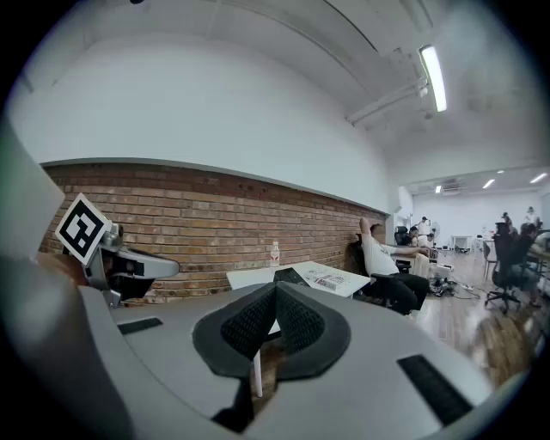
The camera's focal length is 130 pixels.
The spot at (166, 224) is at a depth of sixty-eight centimetres.
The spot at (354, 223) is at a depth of one hundred seventy-three centimetres.
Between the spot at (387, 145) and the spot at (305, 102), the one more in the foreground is the spot at (305, 102).
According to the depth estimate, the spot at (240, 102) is eighty-one centimetres from the camera.
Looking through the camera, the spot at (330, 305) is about seven centimetres away.
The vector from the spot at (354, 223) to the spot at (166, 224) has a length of two hundred eleven centimetres.
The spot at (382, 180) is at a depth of two hundred twenty-three centimetres.
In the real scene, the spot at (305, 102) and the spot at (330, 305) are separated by one hundred eighty centimetres, point to point.
